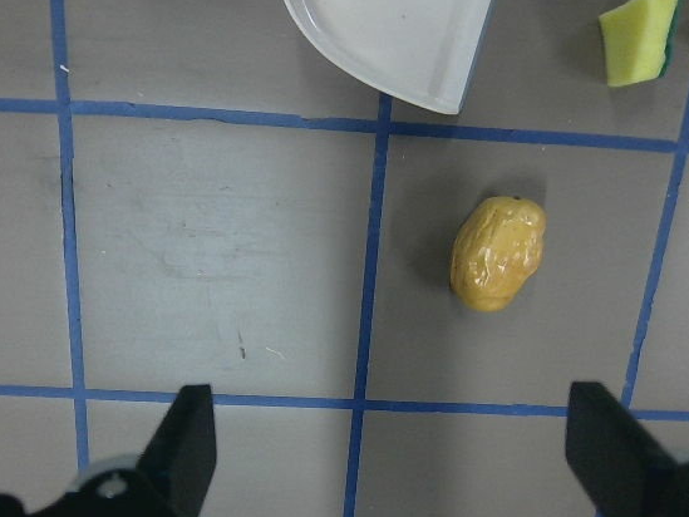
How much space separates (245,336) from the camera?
474mm

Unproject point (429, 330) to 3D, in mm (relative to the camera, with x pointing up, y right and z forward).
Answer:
(-60, 71, 483)

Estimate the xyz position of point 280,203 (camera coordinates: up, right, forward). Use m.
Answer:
(0.043, -0.051, 0.459)

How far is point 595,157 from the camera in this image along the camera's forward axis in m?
0.468

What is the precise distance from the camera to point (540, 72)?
45.5 centimetres

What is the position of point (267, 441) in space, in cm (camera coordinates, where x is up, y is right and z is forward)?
(-15.5, -6.5, 49.0)

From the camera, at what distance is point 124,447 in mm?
485

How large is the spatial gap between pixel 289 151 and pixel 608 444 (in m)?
0.369

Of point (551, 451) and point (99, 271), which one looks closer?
point (99, 271)

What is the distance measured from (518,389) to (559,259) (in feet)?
0.380

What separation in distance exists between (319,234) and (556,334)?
217mm

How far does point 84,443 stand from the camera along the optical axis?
0.481m

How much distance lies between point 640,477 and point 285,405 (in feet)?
1.325

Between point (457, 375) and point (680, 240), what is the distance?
0.710ft

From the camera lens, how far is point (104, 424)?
480 mm

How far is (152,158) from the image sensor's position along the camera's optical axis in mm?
448

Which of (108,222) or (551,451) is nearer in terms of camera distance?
(108,222)

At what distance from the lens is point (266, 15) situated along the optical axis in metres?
0.436

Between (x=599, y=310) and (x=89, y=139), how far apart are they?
1.418 feet

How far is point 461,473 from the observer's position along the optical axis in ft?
1.650
